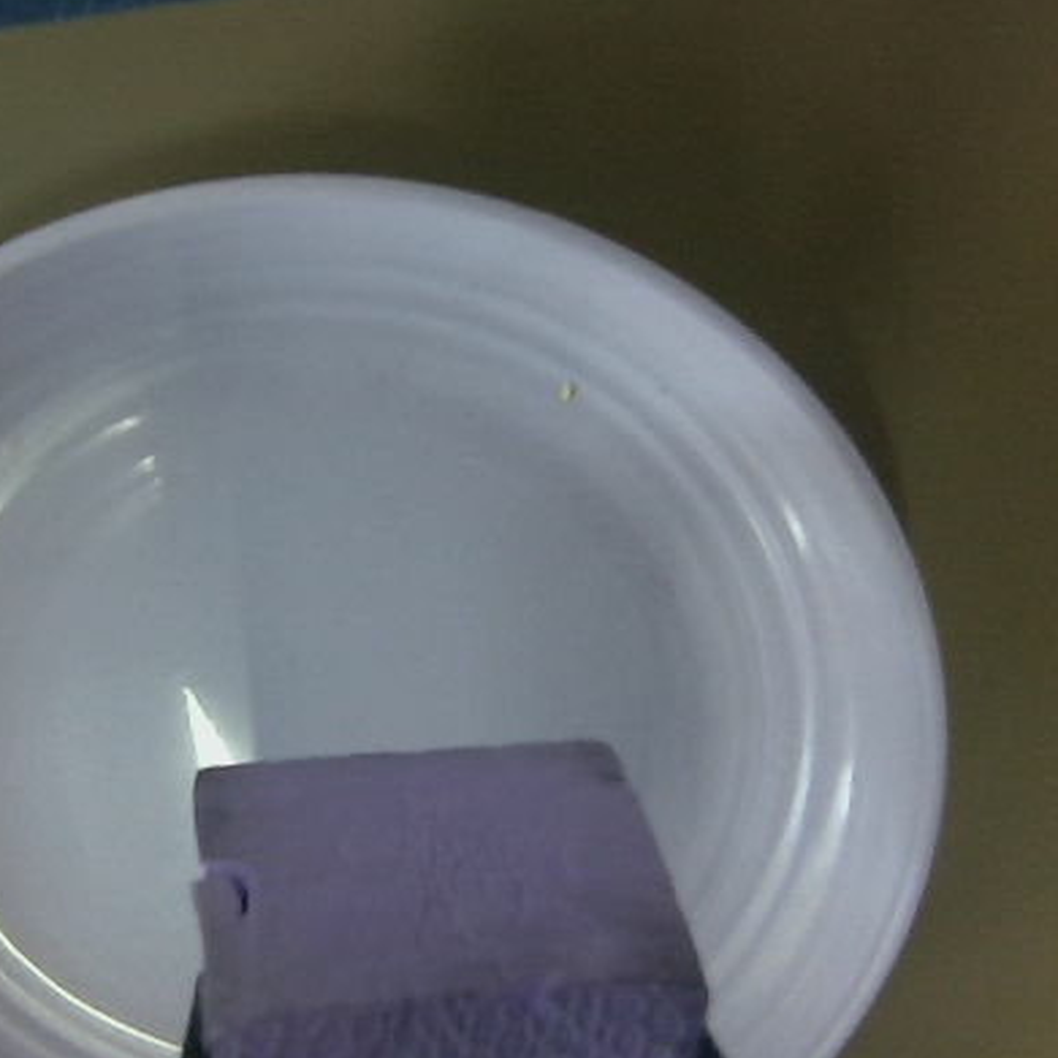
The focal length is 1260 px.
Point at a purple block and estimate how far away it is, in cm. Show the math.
Pixel: (457, 999)
Endpoints: (201, 1001), (703, 987)
Size in the image = √((703 − 201)² + (1001 − 987)²) = 502 px
Physical size ≈ 5.3 cm
Depth = focal length × physical size / size in the image = 1260 × 5.3 / 502 = 13.3 cm
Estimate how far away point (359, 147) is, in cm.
18.8
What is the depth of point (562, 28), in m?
0.182
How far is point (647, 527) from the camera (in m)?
0.204
